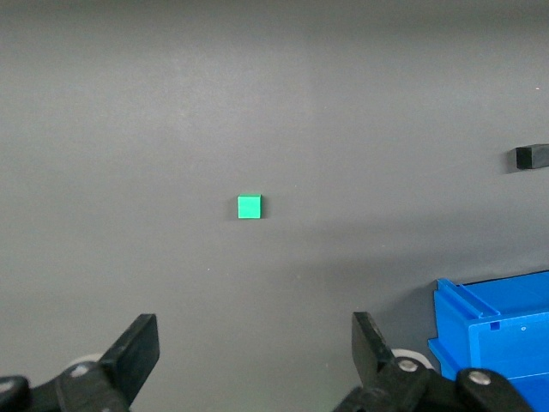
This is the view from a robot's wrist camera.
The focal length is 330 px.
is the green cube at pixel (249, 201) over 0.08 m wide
No
